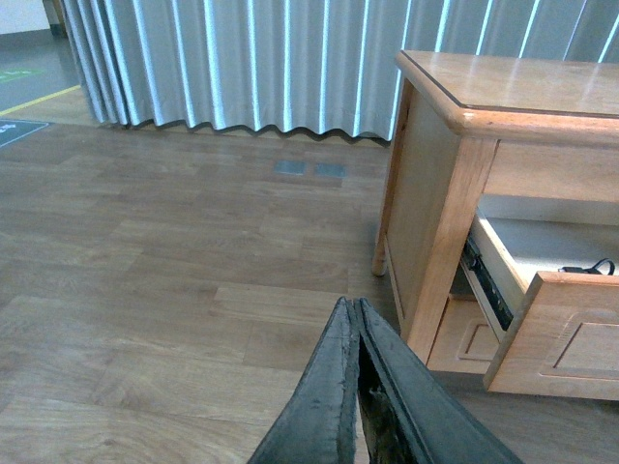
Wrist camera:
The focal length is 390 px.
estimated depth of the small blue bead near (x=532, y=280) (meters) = not in the image
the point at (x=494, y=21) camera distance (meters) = 1.48
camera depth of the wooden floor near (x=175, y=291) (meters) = 0.91
